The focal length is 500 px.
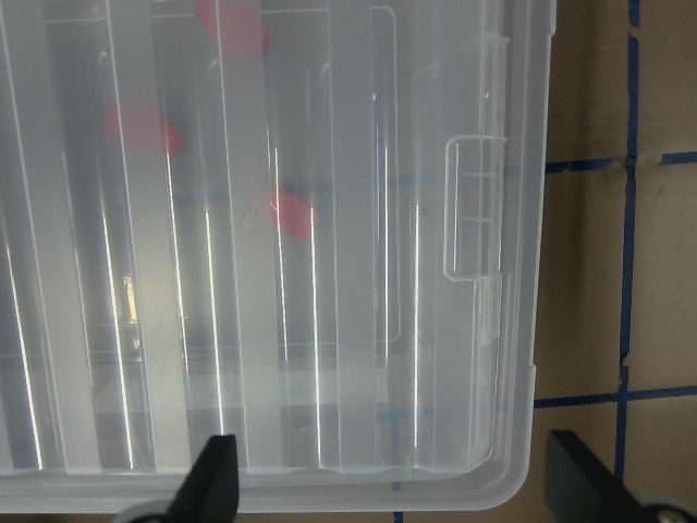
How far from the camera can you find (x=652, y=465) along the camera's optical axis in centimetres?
53.0

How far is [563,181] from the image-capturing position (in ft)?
1.542

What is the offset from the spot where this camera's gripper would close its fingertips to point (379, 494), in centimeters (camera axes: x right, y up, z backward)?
(0.5, -9.1, -16.2)

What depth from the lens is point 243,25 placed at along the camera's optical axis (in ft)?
0.881

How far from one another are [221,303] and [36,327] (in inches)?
4.43

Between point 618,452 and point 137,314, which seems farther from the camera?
point 618,452

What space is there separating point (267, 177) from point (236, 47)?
7.0 centimetres

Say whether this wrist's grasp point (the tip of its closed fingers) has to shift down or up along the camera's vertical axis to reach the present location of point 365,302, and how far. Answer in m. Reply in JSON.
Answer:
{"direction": "up", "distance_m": 0.034}

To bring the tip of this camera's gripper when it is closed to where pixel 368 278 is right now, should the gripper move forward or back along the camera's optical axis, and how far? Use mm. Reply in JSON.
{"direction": "forward", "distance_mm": 139}

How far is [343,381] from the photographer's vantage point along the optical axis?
31.2cm

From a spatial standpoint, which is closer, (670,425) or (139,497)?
(139,497)

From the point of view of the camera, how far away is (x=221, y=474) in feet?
0.424

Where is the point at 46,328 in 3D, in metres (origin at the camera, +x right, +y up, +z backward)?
(-0.185, -0.042, -0.301)

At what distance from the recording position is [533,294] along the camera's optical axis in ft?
0.991

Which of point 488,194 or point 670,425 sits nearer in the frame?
point 488,194

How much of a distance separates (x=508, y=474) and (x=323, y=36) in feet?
0.946

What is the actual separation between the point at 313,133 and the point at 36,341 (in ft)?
0.682

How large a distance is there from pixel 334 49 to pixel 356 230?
10.0 centimetres

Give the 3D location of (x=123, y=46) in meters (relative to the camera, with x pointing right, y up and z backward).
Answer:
(-0.124, 0.114, -0.269)

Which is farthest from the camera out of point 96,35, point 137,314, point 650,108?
point 650,108

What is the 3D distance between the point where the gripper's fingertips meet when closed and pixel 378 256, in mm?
150

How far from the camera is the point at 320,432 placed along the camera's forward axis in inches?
12.48

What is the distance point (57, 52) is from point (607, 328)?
50.4cm

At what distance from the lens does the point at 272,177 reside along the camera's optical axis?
285mm

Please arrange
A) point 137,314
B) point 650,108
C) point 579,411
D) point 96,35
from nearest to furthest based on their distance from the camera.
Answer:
point 96,35
point 137,314
point 650,108
point 579,411

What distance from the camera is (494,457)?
0.325 meters

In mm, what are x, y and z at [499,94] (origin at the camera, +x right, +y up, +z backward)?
(80, 92, -281)
